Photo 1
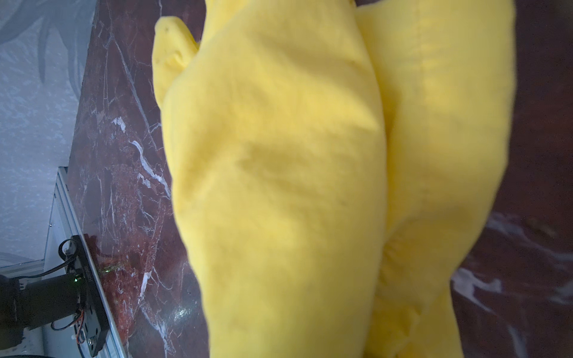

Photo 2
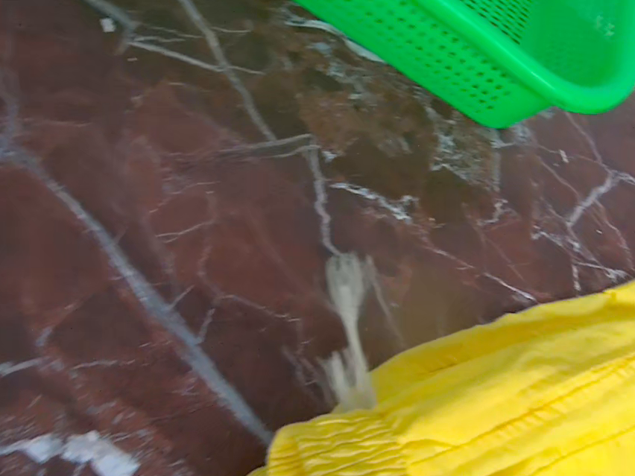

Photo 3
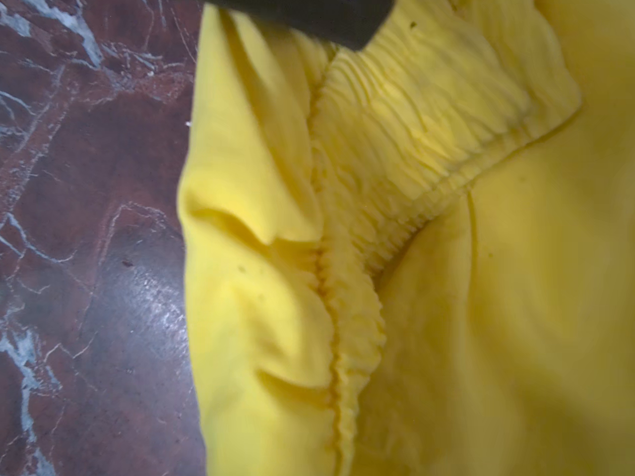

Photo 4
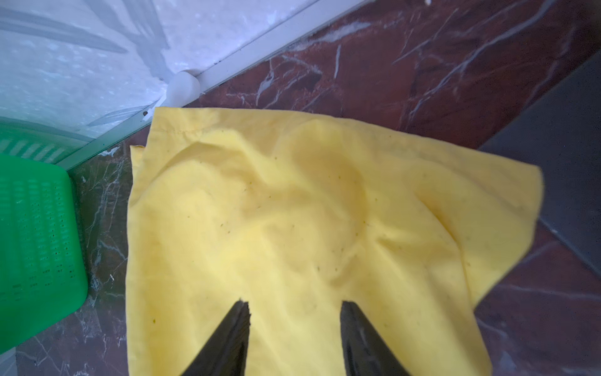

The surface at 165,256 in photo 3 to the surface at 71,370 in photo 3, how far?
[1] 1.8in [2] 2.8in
2
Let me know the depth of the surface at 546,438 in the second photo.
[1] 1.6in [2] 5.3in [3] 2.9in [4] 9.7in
4
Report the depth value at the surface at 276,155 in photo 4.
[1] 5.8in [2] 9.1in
1
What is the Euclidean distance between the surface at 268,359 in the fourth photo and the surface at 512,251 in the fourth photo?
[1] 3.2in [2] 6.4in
2
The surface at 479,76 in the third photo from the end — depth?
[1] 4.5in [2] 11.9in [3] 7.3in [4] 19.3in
2
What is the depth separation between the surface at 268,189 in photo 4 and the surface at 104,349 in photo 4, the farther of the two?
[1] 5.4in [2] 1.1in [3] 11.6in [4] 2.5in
1
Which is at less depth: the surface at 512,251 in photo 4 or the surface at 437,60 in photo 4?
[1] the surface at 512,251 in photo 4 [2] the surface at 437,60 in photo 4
1
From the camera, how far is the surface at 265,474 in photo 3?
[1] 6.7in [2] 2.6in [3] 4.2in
2
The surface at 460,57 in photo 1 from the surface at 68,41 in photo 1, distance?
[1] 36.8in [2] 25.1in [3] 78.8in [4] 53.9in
2
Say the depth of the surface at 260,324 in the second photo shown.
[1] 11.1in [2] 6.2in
1
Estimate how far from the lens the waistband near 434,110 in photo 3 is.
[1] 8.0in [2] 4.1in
2
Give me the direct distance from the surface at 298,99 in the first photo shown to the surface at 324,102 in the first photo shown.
0.3in
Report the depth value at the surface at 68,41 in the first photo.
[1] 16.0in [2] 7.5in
1
